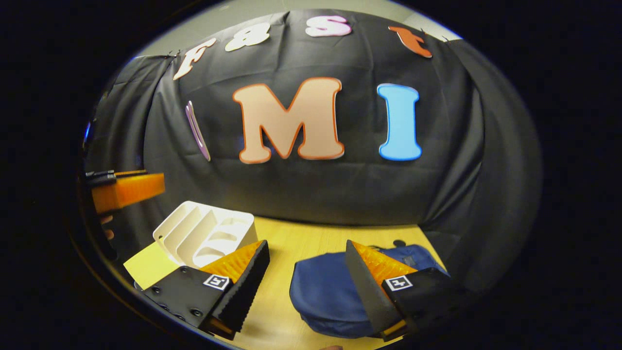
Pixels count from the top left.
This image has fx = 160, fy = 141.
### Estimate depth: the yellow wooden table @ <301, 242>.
about 20.9 inches

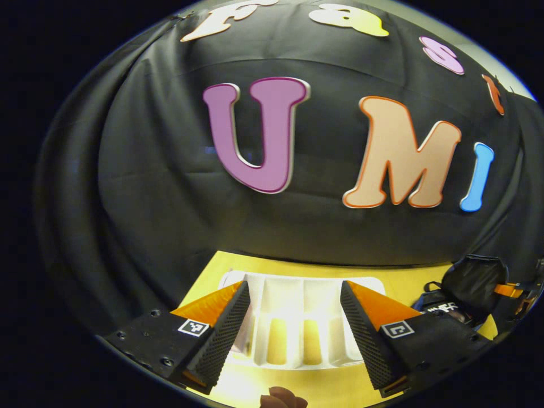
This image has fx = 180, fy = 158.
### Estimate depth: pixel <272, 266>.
about 24.9 inches

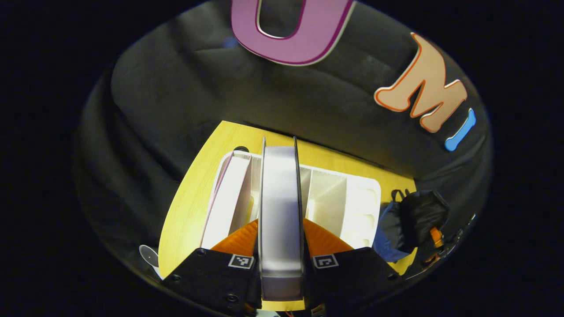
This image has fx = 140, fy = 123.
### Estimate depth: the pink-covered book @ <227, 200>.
about 5.5 inches

